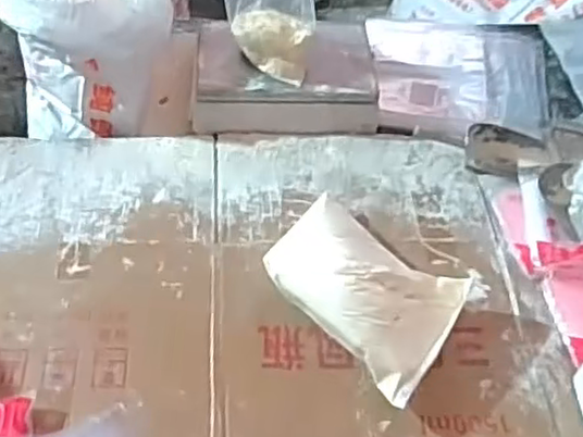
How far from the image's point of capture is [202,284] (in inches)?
44.32

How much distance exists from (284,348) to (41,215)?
0.46m

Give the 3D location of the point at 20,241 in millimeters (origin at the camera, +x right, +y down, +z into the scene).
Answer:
(-441, 38, 1147)

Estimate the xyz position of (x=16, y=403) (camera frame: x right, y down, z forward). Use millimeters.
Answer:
(-368, 247, 952)

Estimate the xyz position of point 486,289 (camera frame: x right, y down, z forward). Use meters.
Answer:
(0.290, 0.106, 1.140)

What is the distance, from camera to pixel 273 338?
3.553ft

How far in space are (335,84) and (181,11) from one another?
112.2cm

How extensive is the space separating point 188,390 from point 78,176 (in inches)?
17.33

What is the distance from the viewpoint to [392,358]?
1.01 m

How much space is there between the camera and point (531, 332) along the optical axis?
1.11 metres

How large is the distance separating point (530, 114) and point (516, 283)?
414 millimetres

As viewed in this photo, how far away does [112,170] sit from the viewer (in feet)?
4.06

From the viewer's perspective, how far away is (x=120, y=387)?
1.01 metres

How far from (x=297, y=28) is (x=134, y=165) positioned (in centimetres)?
37.3

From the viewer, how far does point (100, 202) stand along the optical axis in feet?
3.94

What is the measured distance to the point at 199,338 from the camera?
1065 millimetres

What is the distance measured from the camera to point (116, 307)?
108.9 centimetres

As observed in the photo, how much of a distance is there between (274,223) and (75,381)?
403 mm
